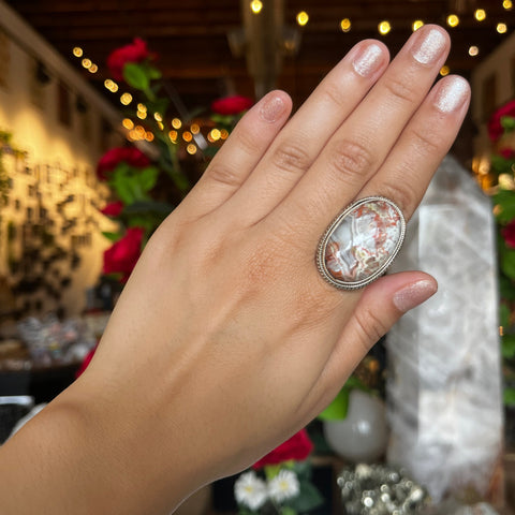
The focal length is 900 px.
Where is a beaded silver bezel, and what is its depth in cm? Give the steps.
Position in the image: (332, 231)
Opposite edges: (327, 281), (393, 202)
Size in pixels = sqrt((393 - 327)^2 + (281 - 202)^2) = 103 px
Actual size: about 3.5 cm
Depth = focal length * actual size / size in pixels = 900 * 3.5 / 103 = 30.6 cm
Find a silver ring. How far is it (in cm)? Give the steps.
Position in the image: (361, 243)
Opposite edges: (327, 281), (394, 203)
Size in pixels = sqrt((394 - 327)^2 + (281 - 203)^2) = 103 px
Actual size: about 3.5 cm
Depth = focal length * actual size / size in pixels = 900 * 3.5 / 103 = 30.6 cm
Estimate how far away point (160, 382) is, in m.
0.291
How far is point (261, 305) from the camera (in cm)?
31.0
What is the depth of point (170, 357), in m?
0.300
